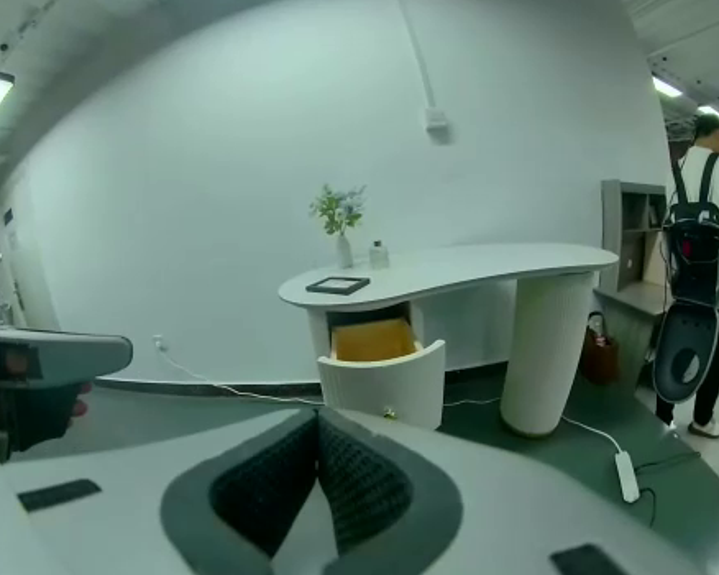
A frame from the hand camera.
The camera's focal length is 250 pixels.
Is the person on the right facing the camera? No, the person is facing away from the camera.
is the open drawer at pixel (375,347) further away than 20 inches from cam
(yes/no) yes
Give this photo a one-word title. Workspace
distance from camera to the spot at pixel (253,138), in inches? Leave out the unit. 39.2
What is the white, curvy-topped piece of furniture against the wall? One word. Desk
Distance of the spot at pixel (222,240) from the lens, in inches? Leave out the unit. 43.8
